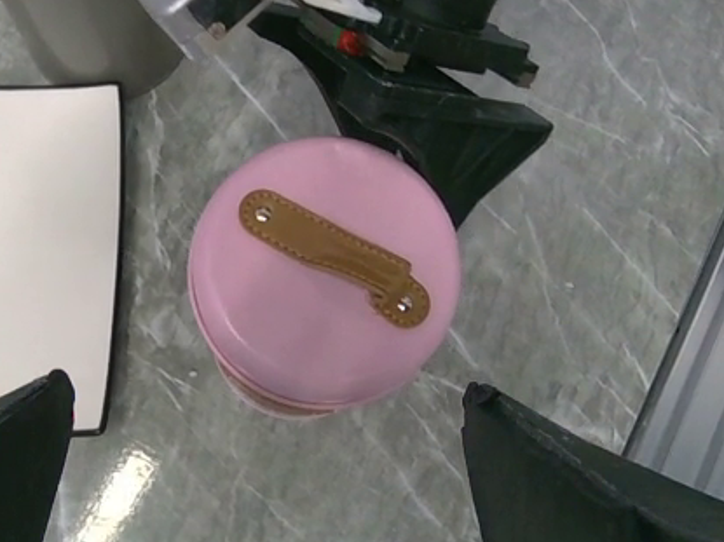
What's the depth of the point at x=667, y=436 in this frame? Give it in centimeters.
Roughly 43.9 centimeters.
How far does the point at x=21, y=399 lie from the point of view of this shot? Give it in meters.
Roughly 0.119 meters.
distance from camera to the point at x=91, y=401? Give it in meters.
Roughly 0.363 meters.
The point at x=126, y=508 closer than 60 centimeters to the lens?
Yes.
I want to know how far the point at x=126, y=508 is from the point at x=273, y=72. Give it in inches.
Roughly 11.5 inches.
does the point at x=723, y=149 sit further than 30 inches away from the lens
No.
